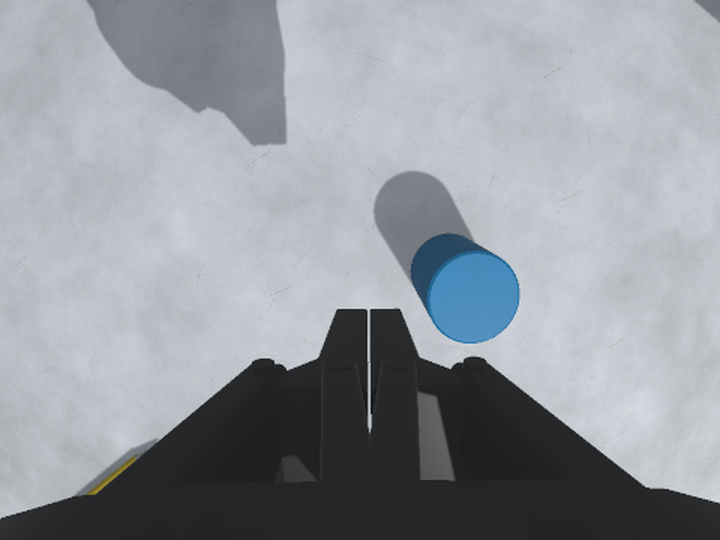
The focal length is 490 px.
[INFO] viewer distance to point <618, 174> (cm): 26.6
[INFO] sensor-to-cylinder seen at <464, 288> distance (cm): 21.2
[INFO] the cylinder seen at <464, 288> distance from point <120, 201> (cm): 20.2
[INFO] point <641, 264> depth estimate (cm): 27.8
